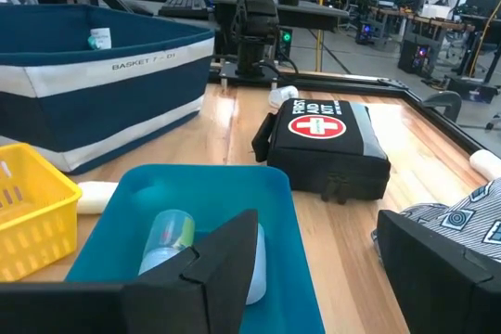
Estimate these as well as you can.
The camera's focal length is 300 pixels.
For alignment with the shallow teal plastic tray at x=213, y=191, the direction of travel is left.
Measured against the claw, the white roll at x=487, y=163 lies right.
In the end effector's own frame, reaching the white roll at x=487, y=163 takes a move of 26.2 centimetres right, 8.6 centimetres down and 30.2 centimetres forward.
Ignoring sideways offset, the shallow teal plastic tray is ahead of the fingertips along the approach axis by 14.3 centimetres.
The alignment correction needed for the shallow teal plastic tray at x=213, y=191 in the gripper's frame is 8.0 centimetres left and 5.5 centimetres down.
